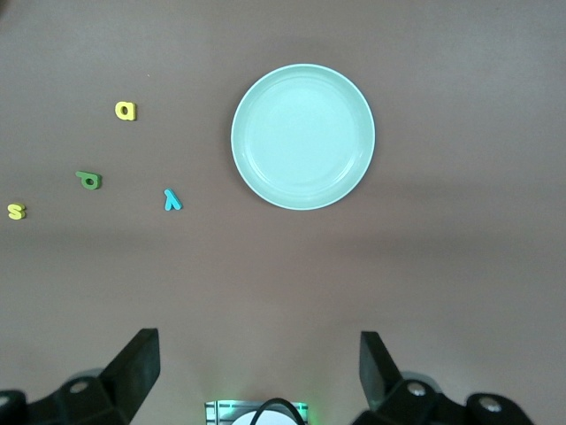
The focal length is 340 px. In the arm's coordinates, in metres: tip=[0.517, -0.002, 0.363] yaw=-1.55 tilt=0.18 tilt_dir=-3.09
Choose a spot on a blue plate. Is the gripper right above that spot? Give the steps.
Blue plate: at (303, 128)
Where the gripper would land: (273, 184)
Error right in the image ≈ 0.045 m
Error up in the image ≈ 0.079 m
Image right, in the arm's axes = (cos(yaw), sin(yaw)) = (cos(-1.55), sin(-1.55)) = (0.021, -1.000)
Image up, in the arm's axes = (-sin(yaw), cos(yaw)) = (1.000, 0.021)
Move = error right * image right + error up * image up = 0.045 * (0.021, -1.000) + 0.079 * (1.000, 0.021) = (0.080, -0.043) m
Goal = tip + move = (0.517, -0.002) + (0.080, -0.043) = (0.597, -0.045) m
Distance to move = sqrt(0.080^2 + (-0.043)^2) = 0.091 m
Lined up (within 0.02 m)? 0.091 >= 0.02, so no
